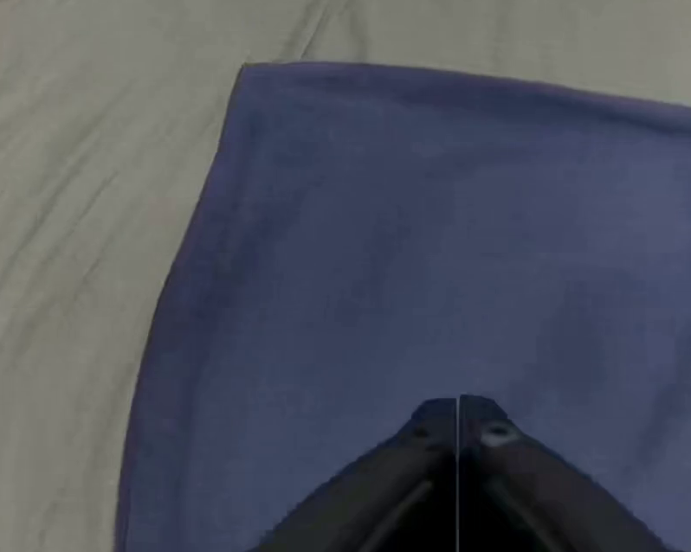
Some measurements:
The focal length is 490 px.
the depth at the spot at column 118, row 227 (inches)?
9.1in.

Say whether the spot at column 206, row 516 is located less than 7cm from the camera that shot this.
No.

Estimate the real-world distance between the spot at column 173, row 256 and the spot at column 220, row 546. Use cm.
12.4cm.

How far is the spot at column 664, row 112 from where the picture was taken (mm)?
235mm.

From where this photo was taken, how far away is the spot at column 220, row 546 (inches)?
6.6in.

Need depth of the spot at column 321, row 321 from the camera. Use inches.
8.0in.

